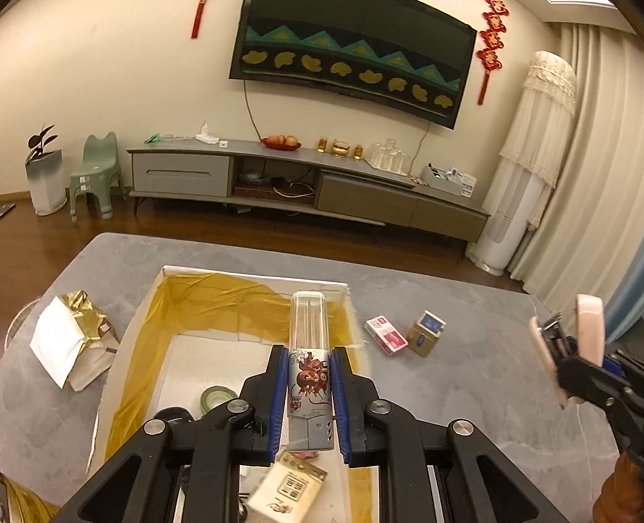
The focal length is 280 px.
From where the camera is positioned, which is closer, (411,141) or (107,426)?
(107,426)

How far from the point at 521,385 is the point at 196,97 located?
1.937m

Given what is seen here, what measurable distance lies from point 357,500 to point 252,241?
1356 millimetres

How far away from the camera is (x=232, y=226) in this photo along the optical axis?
1.516m

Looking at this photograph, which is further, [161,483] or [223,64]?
[223,64]

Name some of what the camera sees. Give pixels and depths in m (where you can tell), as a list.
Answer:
- white box (346, 293): 0.308 m
- red packet (386, 335): 0.409 m
- clear tube (309, 364)
- white sachet (288, 494): 0.182 m
- small gold tin (427, 340): 0.391 m

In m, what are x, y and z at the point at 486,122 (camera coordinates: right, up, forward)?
(1.209, 1.038, 1.565)

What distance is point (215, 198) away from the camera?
4.631 feet

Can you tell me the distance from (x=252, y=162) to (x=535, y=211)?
196.5 centimetres

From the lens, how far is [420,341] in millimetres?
399

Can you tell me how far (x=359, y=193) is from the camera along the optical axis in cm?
145.5

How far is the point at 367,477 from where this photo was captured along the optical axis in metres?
0.175

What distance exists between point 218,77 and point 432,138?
1430mm

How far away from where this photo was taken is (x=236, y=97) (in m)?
1.382

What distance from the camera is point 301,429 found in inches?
3.74

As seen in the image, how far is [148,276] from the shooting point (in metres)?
0.419

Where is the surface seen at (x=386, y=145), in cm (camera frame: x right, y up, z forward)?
(40.6, 72.2, 156.6)

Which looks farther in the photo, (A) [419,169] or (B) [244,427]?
(A) [419,169]
